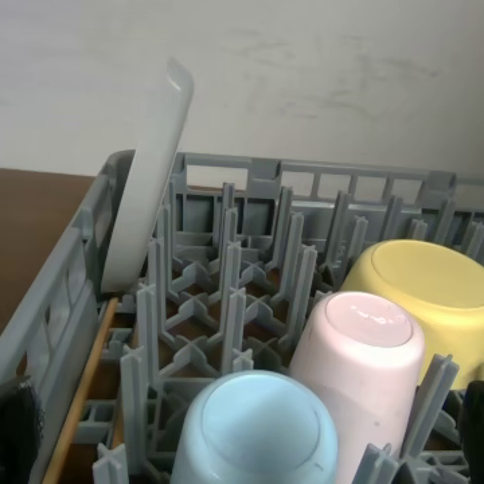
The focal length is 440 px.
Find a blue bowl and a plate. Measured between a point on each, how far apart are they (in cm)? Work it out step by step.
Blue bowl: at (253, 424), depth ~ 16.1 cm
Plate: at (152, 162), depth ~ 27.0 cm
Offset across the image ~ 13.2 cm
Depth offset = 27.0 - 16.1 = 10.9 cm
Total distance = sqrt(offset across the image**2 + depth offset**2) = sqrt(13.2**2 + 10.9**2) = 17.1 cm
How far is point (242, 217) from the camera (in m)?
0.468
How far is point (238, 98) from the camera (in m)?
0.576
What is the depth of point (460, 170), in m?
0.627
